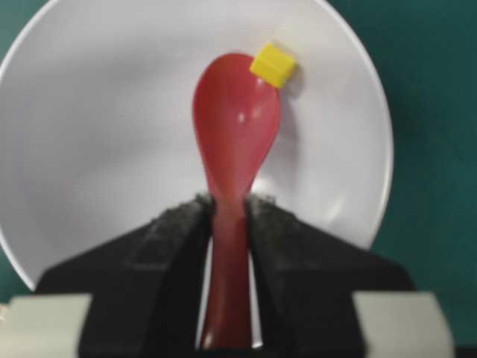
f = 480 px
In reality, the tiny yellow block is 16 mm wide.
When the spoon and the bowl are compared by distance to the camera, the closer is the spoon.
